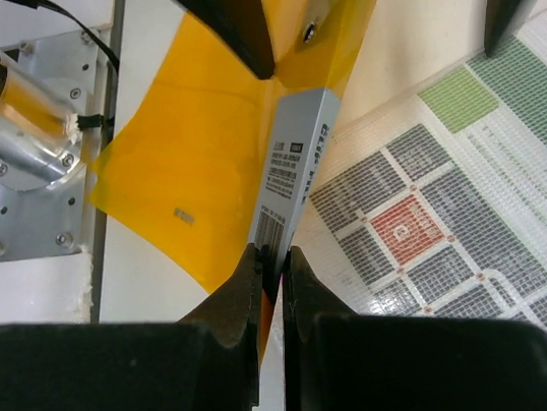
Q: Say the depth of the spot at (97,201).
A: about 0.304 m
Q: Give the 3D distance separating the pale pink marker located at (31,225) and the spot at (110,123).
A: not in the image
Q: At which pixel can you see the slim grey barcode-labelled pack, and how far away, in meters?
A: (294,166), 0.138 m
Q: What distance separates the spot at (352,280) from the camera?
A: about 0.251 m
